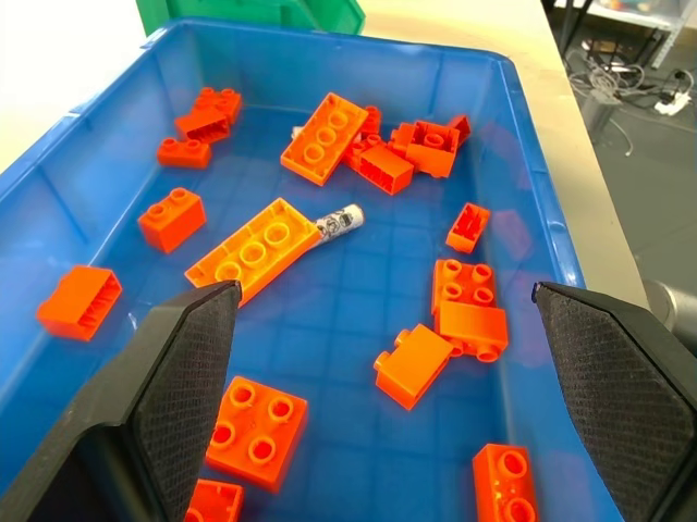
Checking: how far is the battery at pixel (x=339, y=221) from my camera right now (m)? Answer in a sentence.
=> The distance between the camera and the battery at pixel (x=339, y=221) comes out to 0.23 m.
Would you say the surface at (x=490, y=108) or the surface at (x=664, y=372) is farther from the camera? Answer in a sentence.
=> Between the surface at (x=664, y=372) and the surface at (x=490, y=108), the one that lies farther from the camera is the surface at (x=490, y=108).
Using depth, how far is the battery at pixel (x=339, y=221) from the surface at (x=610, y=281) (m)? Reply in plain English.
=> Straight-line distance, the battery at pixel (x=339, y=221) to the surface at (x=610, y=281): 0.15 m.
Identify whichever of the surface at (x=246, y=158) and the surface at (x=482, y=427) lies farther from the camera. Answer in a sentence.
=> Between the surface at (x=246, y=158) and the surface at (x=482, y=427), the object deeper in the scene is the surface at (x=246, y=158).
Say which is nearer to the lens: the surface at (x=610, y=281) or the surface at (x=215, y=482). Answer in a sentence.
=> Between the surface at (x=610, y=281) and the surface at (x=215, y=482), the lens is nearest to the surface at (x=215, y=482).
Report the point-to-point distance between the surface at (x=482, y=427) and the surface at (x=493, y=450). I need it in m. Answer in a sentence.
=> The 3D distance between the surface at (x=482, y=427) and the surface at (x=493, y=450) comes to 0.02 m.
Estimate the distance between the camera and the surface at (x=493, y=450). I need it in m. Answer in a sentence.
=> Measured from the camera, the surface at (x=493, y=450) is 0.15 m away.
